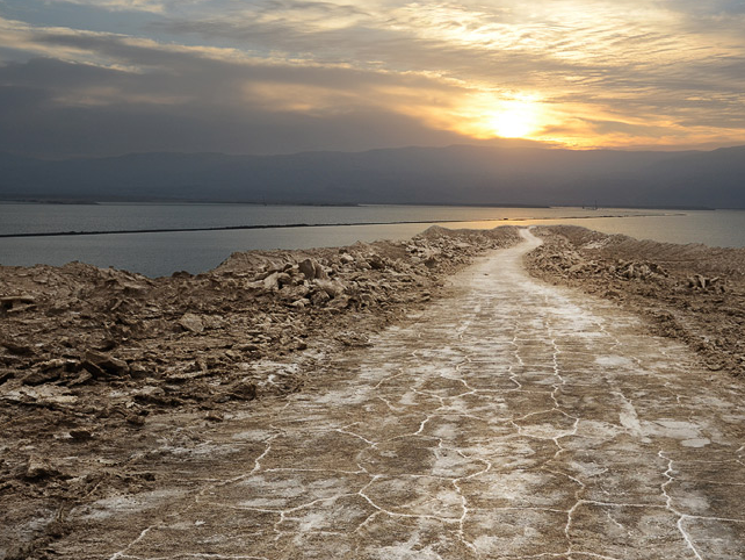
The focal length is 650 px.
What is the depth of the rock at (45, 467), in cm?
400.8
